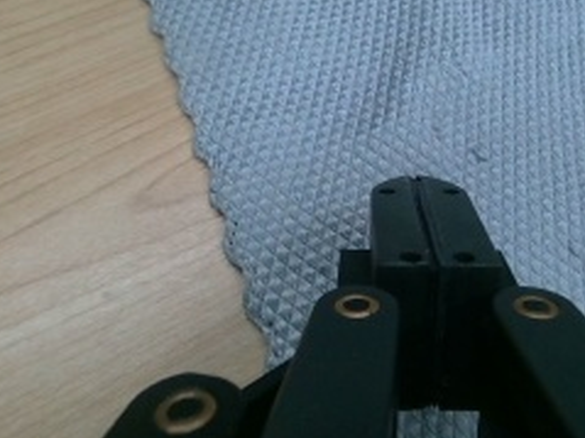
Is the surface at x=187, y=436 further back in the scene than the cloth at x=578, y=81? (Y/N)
N

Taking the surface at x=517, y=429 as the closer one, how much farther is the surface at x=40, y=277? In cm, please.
5.7 cm

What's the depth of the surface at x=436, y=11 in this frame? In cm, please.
14.5 cm

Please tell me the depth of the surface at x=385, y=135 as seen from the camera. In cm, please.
13.1 cm

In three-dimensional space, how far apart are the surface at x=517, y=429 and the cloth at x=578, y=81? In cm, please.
11.1 cm

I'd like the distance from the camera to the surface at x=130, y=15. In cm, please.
14.7 cm

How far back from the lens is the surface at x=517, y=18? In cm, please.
14.6 cm

